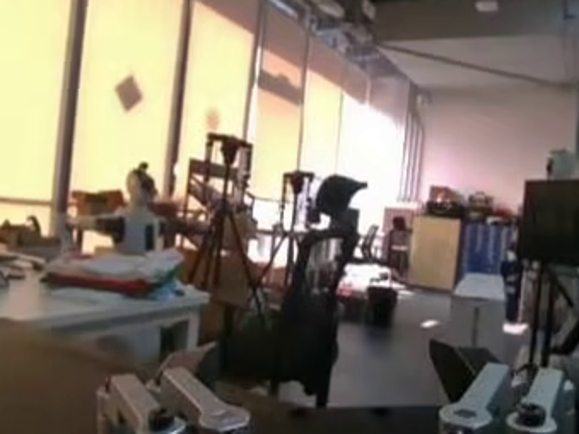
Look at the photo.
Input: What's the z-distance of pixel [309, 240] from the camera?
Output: 2029 millimeters
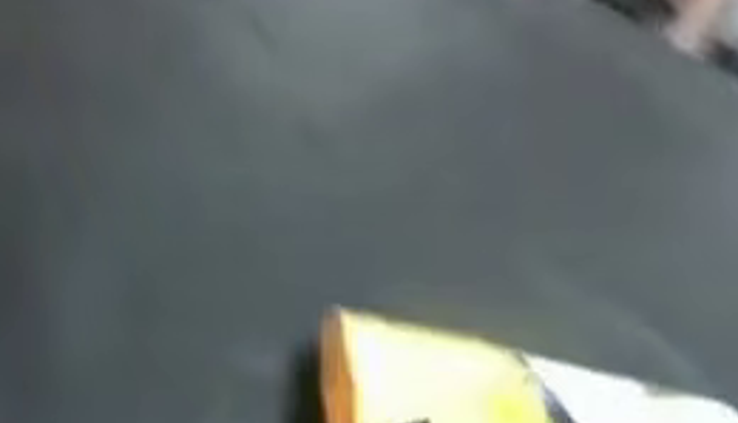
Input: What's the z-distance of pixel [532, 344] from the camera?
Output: 359 millimeters
